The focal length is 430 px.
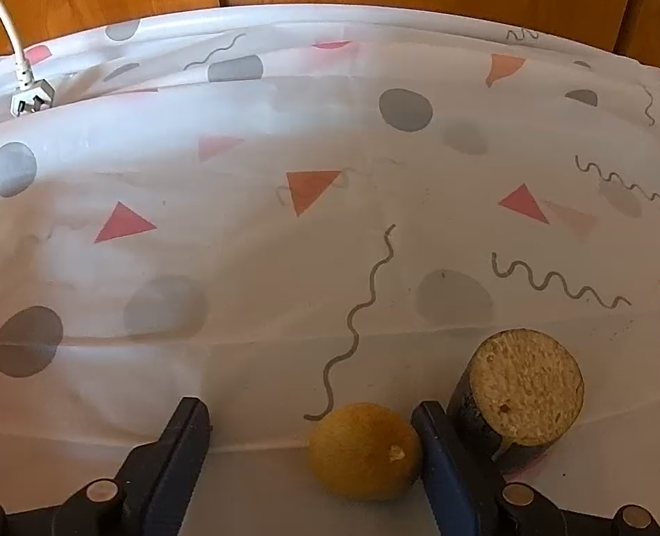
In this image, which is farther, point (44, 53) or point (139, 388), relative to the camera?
point (44, 53)

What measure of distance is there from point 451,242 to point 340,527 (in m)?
0.114

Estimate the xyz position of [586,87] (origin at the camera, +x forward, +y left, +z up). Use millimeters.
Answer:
(235, -176, 126)

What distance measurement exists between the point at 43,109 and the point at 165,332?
8.24 inches

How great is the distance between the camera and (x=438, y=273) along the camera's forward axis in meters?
0.155

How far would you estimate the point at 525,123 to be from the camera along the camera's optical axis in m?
0.227

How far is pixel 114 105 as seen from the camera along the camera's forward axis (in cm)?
19.0

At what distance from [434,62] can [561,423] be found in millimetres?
206

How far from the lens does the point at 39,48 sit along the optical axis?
0.266m

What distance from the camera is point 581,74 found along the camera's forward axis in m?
0.234

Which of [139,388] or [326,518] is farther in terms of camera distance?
[139,388]

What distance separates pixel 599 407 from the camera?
119mm

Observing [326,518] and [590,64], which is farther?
[590,64]

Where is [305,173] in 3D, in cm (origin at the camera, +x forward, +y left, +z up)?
(19.0, 1.1, 4.3)

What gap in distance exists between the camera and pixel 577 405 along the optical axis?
9.5 cm

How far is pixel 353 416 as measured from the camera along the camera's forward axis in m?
0.099

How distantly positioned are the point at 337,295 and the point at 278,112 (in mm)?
116

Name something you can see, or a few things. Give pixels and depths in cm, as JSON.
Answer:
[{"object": "small yellow fruit", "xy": [363, 461], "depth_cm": 9.3}]
